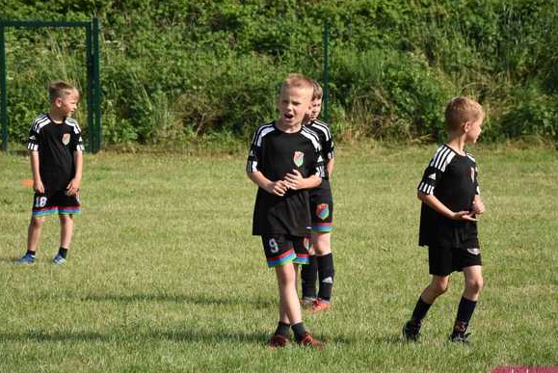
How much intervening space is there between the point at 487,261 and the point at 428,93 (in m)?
18.0

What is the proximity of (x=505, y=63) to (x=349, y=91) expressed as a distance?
3.45m

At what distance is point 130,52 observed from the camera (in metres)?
39.9

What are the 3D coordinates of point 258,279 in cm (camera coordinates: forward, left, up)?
(1758, 18, -82)

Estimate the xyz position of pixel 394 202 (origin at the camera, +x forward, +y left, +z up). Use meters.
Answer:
(26.38, -1.53, -0.22)

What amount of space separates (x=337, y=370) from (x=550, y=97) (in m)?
26.1

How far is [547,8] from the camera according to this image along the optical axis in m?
40.4

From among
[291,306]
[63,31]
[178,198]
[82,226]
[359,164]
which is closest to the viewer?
[291,306]

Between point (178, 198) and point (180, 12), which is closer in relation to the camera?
point (178, 198)

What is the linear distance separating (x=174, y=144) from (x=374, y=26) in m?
6.02

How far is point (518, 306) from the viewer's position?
50.1ft

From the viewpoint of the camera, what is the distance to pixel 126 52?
40055 millimetres

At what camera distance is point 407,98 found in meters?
36.9

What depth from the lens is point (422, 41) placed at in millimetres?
39724

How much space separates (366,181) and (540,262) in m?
11.6

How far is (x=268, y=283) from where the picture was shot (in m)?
17.2

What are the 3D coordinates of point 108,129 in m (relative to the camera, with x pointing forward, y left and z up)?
(36.68, 3.15, 1.05)

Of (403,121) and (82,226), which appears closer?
(82,226)

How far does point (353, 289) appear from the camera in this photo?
16.6 meters

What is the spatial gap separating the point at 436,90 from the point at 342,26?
4.36m

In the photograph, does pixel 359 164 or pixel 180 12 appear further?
pixel 180 12

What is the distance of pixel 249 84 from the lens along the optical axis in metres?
37.3

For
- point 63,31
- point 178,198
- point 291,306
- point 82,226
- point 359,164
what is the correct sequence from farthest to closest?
point 63,31
point 359,164
point 178,198
point 82,226
point 291,306
